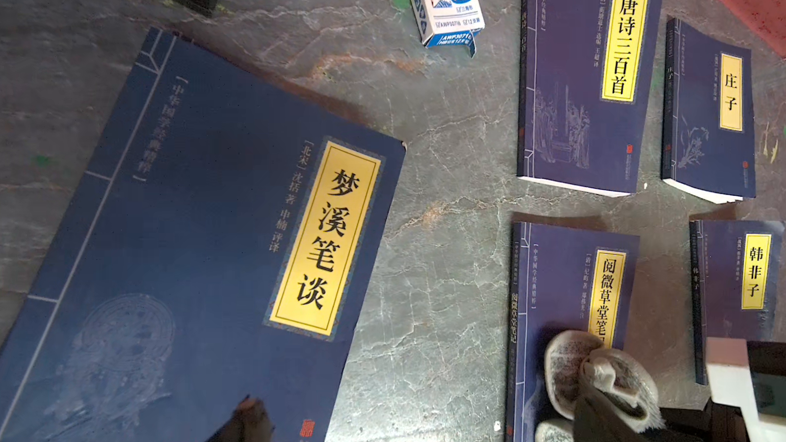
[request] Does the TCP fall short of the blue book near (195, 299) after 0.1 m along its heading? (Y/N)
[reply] N
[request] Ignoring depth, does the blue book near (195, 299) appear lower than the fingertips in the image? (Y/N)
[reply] N
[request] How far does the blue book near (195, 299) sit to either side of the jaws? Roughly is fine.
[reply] left 10 cm
